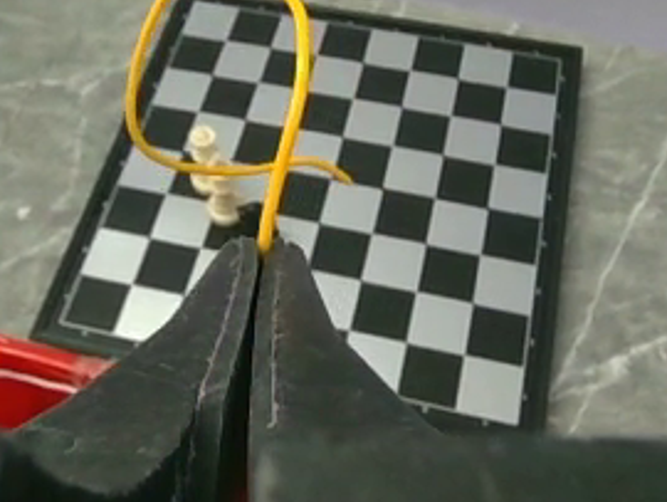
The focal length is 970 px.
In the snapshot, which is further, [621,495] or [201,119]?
[201,119]

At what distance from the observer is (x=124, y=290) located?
0.621 m

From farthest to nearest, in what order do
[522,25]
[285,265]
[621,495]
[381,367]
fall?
[522,25], [381,367], [285,265], [621,495]

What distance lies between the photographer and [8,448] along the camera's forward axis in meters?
0.036

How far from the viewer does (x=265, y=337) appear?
0.348ft

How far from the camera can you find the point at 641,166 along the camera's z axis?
69.1 centimetres

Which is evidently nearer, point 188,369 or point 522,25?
point 188,369

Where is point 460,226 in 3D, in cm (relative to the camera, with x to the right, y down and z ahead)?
(8.3, -1.7, 64.4)

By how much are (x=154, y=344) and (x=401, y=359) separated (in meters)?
0.501

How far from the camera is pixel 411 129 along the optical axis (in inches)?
26.92

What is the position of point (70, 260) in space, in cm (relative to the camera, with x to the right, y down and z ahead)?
(-17.2, 0.6, 63.2)

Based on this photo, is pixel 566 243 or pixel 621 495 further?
pixel 566 243

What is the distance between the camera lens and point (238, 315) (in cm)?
11.3

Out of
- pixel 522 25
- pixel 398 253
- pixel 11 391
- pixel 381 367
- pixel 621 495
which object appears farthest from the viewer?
pixel 522 25

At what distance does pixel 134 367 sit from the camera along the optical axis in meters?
0.097

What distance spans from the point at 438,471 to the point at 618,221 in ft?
2.179

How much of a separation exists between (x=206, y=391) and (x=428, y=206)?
1.863 feet

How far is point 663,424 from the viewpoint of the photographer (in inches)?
23.58

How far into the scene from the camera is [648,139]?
0.704m

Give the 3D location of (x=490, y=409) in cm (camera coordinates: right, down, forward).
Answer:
(9.1, 9.1, 58.3)

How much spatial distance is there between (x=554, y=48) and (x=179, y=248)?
318mm

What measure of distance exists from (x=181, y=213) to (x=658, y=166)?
1.101ft
